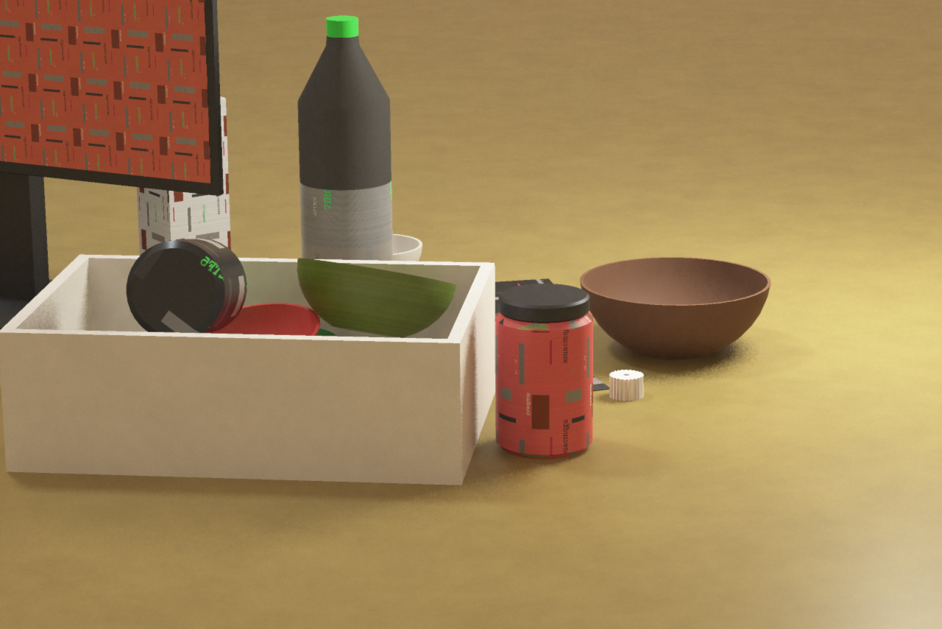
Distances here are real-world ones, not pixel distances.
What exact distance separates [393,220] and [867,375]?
77.6 cm

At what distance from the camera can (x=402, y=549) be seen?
201.1cm

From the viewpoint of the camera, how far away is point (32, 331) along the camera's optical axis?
2.167m

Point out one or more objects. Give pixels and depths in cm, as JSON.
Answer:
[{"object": "gear", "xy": [626, 385], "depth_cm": 236.7}, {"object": "jar", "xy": [186, 286], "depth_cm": 218.9}]

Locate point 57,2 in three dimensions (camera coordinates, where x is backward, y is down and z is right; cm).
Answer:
(-256.7, -30.2, -40.0)

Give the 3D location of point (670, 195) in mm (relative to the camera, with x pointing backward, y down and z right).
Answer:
(-3158, -142, 237)

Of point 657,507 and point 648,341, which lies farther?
point 648,341

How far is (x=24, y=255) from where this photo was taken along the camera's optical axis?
267.3 cm

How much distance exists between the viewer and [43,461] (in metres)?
2.190

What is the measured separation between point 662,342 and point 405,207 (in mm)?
718

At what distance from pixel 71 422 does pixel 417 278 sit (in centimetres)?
31.4

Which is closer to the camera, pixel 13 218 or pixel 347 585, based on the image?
pixel 347 585

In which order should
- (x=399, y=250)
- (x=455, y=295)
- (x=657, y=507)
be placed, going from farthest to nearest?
(x=399, y=250), (x=455, y=295), (x=657, y=507)

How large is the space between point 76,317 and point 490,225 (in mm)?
762

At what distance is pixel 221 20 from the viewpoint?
444.9 cm

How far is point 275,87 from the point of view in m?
3.860

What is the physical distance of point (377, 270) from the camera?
7.319ft

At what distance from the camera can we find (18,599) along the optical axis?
1.918 m
